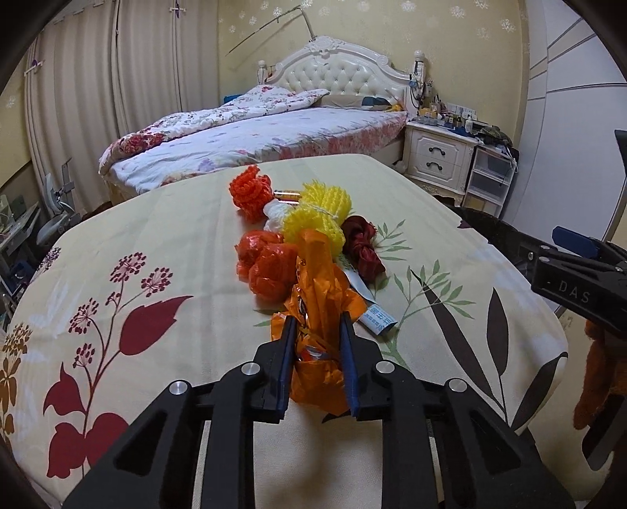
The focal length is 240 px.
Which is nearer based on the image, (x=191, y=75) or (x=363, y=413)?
(x=363, y=413)

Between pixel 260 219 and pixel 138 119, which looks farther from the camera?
pixel 138 119

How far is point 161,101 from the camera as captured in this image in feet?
5.930

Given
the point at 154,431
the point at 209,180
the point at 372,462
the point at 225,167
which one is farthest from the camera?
the point at 225,167

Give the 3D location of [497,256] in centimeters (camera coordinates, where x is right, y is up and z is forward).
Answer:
(21.2, 0.8, 22.5)

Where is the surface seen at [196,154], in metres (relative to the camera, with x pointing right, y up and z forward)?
(-0.344, 0.313, 0.576)

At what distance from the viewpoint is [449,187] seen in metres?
1.521

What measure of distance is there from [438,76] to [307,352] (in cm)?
224.9

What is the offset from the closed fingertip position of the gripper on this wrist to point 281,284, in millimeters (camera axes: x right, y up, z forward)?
(-25, 20, 43)

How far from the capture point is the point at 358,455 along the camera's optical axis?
0.336ft

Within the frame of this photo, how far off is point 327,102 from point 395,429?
210.8 cm

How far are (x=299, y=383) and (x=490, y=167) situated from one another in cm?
185.2

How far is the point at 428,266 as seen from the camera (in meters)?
0.217

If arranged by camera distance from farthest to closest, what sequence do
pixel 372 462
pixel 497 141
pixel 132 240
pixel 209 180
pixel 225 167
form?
pixel 497 141
pixel 225 167
pixel 209 180
pixel 132 240
pixel 372 462

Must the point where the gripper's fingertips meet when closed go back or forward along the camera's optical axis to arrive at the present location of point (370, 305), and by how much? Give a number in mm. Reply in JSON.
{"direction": "forward", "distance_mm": 42}

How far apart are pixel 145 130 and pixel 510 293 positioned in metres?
2.129

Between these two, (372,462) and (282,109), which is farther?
(282,109)

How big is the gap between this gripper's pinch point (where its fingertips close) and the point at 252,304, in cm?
7.8

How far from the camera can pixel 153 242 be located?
0.852ft

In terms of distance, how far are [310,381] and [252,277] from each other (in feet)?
0.337

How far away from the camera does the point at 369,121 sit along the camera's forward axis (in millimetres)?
1128

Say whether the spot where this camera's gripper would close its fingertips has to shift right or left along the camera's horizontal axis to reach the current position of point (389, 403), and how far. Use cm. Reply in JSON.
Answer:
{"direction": "right", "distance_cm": 2.2}

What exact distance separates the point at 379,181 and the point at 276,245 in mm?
260

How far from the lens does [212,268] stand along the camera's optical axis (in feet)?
0.726

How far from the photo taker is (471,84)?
122.2 cm

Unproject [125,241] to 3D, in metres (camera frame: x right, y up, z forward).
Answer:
(-0.277, 0.031, 0.265)

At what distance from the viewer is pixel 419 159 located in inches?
60.25
